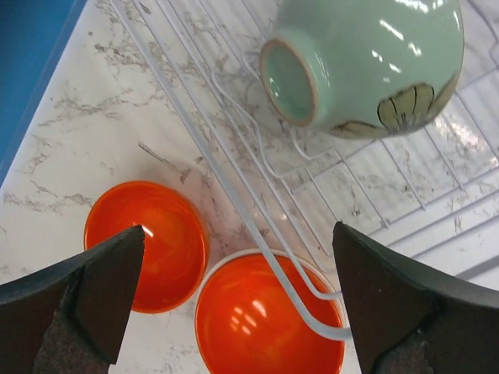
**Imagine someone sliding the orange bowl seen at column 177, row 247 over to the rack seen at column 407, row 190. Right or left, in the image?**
Right.

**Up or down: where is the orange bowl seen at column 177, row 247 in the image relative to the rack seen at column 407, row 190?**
Down.

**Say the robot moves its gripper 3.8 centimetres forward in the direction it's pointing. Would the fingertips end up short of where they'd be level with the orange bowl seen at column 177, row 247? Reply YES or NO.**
YES.

